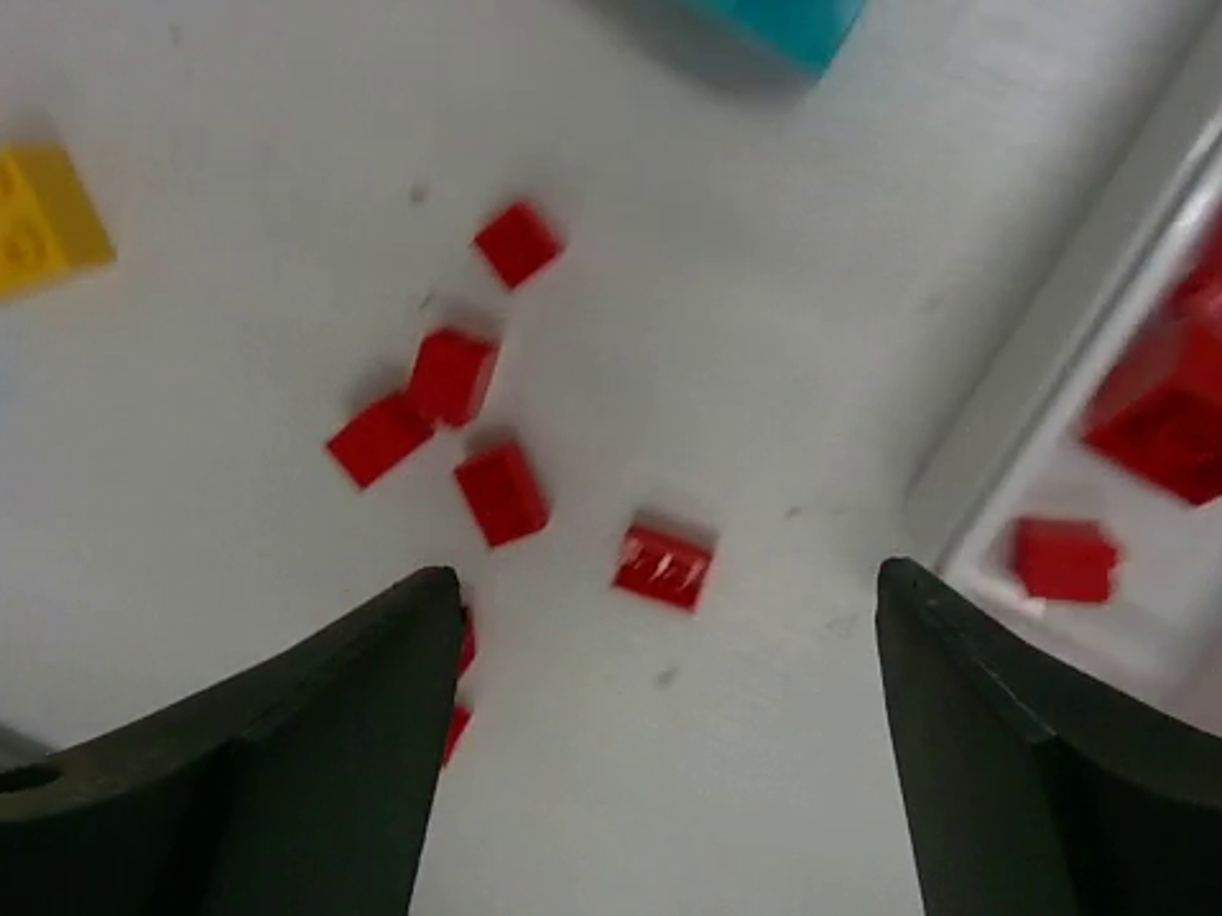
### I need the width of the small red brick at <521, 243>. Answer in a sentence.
Side to side, the width of the small red brick at <521, 243> is about 0.017 m.

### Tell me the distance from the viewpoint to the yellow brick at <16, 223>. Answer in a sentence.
Seen from the camera, the yellow brick at <16, 223> lies at a depth of 0.241 m.

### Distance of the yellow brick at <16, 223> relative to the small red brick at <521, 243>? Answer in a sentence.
The estimated distance from the yellow brick at <16, 223> to the small red brick at <521, 243> is 0.123 m.

